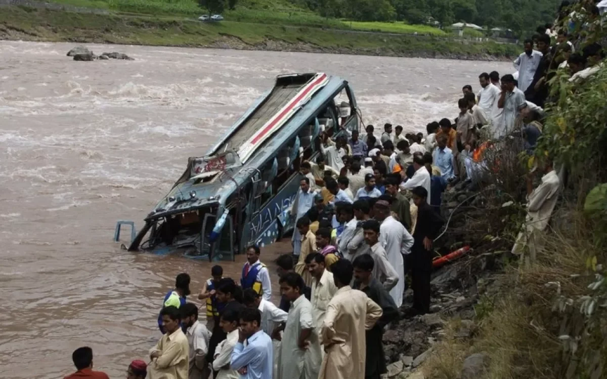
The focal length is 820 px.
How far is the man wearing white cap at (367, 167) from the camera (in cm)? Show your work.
Opposite edges: (370, 157), (362, 177)
Real span: about 33.8 cm
Span in pixels = sqrt((370 - 362)^2 + (177 - 157)^2) = 22 px
Depth = focal length * real span / span in pixels = 820 * 33.8 / 22 = 1259.8 cm
